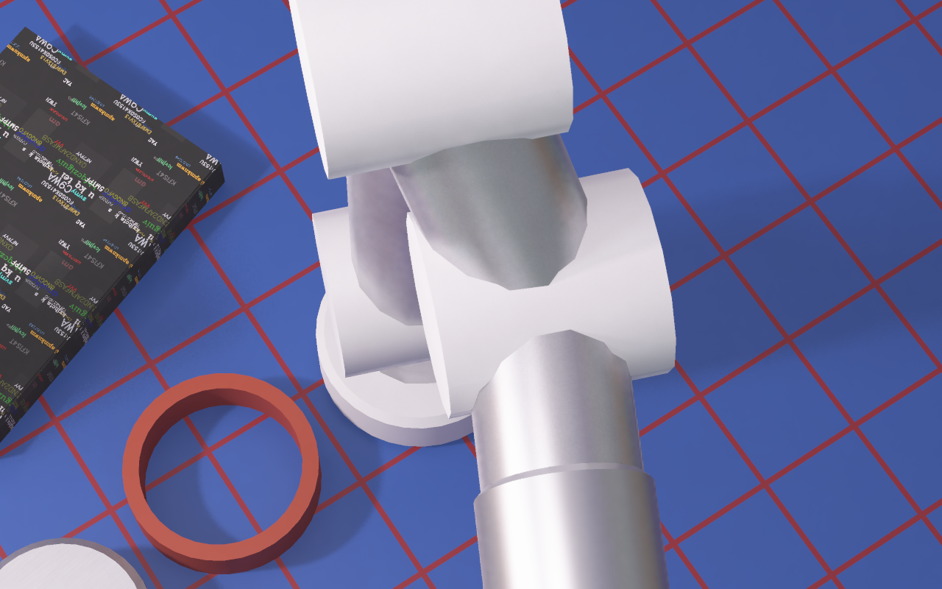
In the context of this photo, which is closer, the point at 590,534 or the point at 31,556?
the point at 590,534

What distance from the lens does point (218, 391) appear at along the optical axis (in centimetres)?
108.3

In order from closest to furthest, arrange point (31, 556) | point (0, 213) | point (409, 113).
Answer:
point (409, 113)
point (31, 556)
point (0, 213)

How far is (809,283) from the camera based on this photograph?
1127 mm

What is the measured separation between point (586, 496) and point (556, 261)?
0.080 m

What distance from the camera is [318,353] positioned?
1079 millimetres

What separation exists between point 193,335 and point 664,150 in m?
0.253

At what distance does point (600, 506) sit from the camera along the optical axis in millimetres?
759

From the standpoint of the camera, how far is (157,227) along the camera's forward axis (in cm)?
111.2

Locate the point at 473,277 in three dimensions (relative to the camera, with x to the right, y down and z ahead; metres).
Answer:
(0.001, -0.006, 0.776)

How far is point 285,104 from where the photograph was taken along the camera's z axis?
1.162m

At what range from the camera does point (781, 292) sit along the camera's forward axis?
3.693 feet

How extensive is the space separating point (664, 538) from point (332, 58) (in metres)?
0.436

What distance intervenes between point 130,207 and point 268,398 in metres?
0.121

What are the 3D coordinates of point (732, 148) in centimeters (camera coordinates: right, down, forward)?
(13.2, -7.3, 115.5)

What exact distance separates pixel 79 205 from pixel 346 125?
1.403 ft

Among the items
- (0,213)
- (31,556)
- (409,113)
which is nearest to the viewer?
(409,113)

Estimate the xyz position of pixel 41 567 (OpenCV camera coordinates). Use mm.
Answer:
(-194, 123, 1035)

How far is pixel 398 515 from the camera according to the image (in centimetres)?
108.2

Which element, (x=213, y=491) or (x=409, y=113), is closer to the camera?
(x=409, y=113)

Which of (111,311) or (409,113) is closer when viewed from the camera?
(409,113)

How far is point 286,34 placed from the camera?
1177 mm

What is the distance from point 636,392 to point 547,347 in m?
0.333
